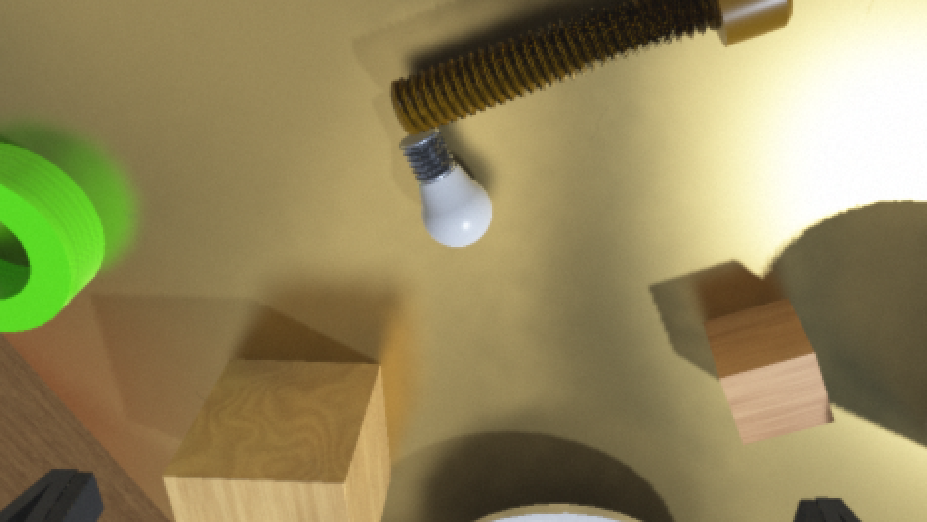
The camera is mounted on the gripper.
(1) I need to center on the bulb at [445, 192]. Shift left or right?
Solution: Left.
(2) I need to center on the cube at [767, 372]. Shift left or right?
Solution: Right.
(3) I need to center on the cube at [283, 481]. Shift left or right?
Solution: Left.
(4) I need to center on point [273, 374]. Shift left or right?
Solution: Left.
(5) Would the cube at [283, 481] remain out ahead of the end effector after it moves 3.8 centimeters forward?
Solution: Yes.
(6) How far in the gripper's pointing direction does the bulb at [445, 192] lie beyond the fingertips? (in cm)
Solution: 11.6 centimeters.
